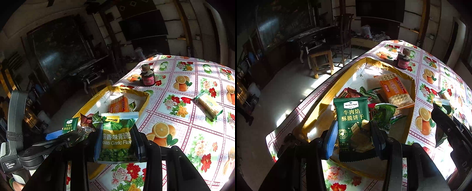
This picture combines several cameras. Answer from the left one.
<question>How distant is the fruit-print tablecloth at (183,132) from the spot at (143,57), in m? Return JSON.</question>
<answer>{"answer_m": 2.275}</answer>
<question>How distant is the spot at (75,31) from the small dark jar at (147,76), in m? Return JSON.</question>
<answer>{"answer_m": 3.606}</answer>
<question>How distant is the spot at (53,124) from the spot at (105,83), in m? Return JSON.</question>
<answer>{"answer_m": 1.767}</answer>
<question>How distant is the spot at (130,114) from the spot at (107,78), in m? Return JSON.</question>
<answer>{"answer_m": 1.510}</answer>
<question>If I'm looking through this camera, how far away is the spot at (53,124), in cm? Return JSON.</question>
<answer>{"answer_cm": 189.0}</answer>
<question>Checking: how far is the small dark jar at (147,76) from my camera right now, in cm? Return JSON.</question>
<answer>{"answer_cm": 33.9}</answer>
